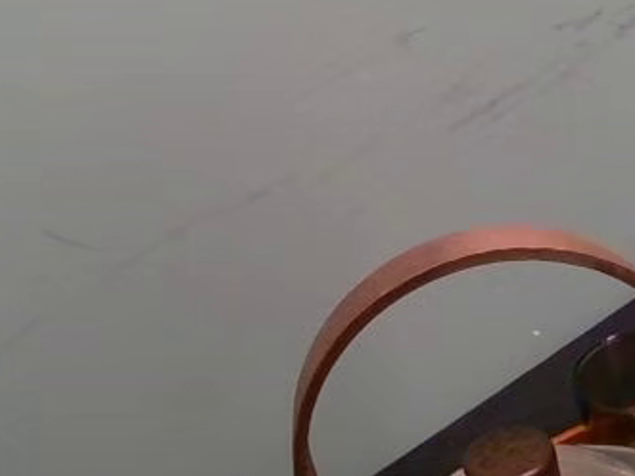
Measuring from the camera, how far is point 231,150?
0.404m

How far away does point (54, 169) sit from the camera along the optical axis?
1.256ft

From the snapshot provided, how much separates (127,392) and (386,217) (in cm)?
17.6

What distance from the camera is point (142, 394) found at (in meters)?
0.430

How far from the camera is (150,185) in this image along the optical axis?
0.398 metres

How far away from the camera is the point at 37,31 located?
1.189ft

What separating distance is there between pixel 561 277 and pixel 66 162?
0.294m

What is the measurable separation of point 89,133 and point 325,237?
140 millimetres

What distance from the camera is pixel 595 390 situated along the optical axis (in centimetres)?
34.2

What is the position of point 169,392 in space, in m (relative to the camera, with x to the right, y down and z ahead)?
(-0.084, 0.087, 0.434)

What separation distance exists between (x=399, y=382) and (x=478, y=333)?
5.6 centimetres

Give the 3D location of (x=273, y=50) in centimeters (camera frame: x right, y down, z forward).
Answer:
(-2.3, -9.9, 39.6)

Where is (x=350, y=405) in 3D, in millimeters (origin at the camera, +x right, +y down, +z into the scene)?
(19, 98, 454)

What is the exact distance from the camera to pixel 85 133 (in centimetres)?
38.2

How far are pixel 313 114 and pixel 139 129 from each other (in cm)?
9.3

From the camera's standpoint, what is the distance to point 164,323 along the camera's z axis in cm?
42.1

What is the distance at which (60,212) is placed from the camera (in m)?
0.389

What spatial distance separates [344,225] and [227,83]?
0.341 feet
